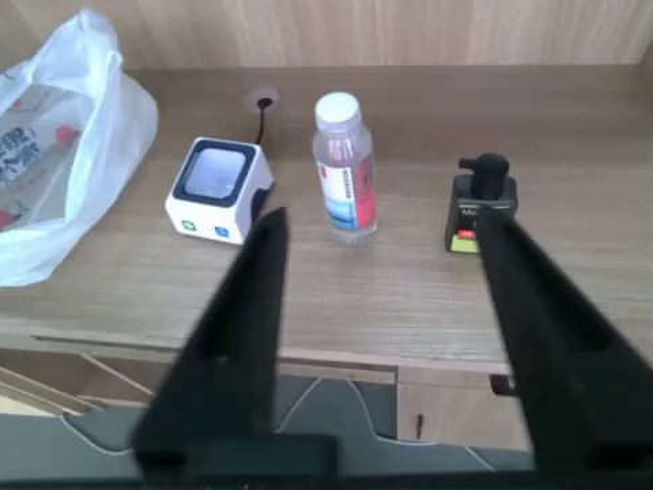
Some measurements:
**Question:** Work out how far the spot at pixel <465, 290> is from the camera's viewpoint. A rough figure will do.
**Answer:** The estimated depth of the spot at pixel <465, 290> from the camera is 50 cm.

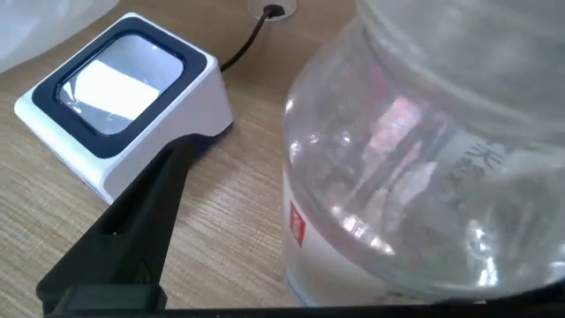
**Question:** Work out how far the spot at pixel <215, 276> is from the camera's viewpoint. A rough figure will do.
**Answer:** The estimated depth of the spot at pixel <215, 276> from the camera is 18 cm.

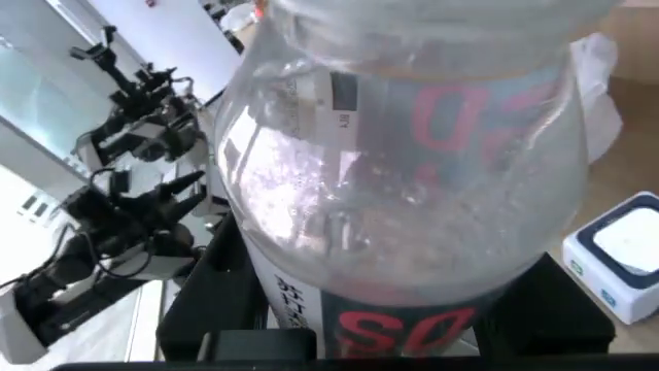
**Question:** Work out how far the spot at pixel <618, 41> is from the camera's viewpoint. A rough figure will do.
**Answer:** The estimated depth of the spot at pixel <618, 41> from the camera is 49 cm.

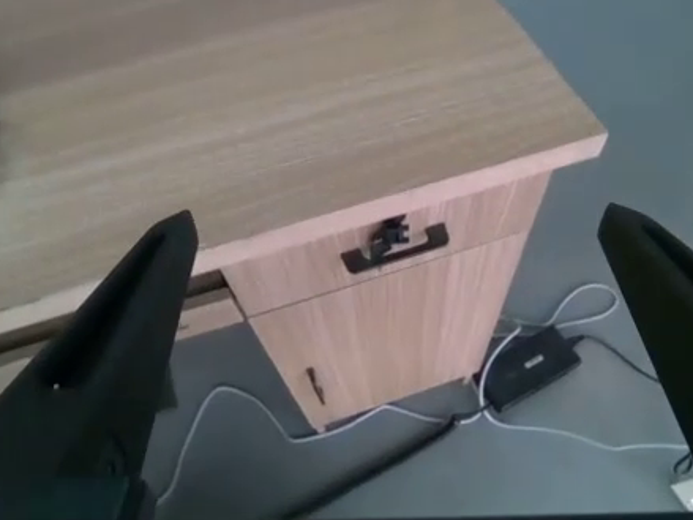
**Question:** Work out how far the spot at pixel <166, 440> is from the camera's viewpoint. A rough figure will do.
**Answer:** The estimated depth of the spot at pixel <166, 440> from the camera is 102 cm.

